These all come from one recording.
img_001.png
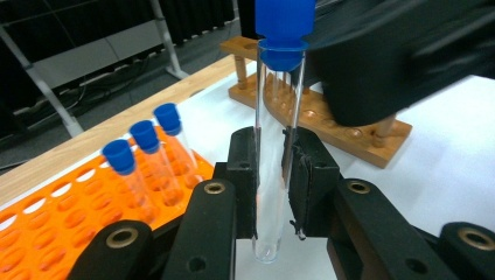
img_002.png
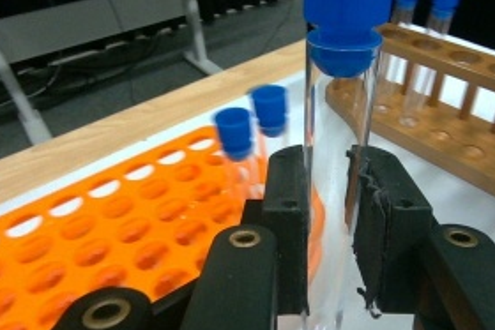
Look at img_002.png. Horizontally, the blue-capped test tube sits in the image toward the right.
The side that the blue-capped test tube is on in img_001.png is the left.
